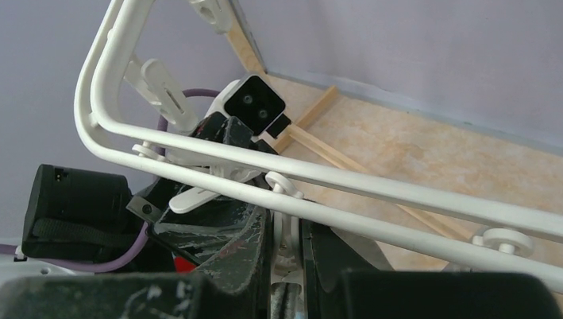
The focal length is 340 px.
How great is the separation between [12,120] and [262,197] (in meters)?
0.658

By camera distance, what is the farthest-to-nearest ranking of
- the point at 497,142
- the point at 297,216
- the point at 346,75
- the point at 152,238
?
1. the point at 346,75
2. the point at 497,142
3. the point at 152,238
4. the point at 297,216

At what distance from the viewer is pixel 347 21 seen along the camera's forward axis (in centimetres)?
64.2

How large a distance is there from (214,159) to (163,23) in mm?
675

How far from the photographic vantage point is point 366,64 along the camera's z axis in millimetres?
689

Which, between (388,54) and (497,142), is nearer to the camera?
(497,142)

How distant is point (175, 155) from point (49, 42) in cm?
58.7

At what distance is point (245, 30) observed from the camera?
2.840 ft

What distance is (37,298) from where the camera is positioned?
0.109 ft

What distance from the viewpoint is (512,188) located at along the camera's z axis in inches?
19.44

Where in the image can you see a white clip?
(286, 239)

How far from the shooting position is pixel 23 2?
0.558 m

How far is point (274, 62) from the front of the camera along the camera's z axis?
90.0 cm

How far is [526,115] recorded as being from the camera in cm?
52.5

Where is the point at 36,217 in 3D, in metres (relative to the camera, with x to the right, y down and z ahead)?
(-0.175, 0.042, 0.255)

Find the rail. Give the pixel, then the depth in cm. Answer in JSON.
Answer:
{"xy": [379, 228], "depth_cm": 10.2}

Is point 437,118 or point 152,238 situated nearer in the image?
point 152,238

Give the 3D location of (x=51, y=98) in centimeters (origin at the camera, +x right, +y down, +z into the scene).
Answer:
(-40.6, -10.8, 62.7)

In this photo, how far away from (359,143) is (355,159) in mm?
39
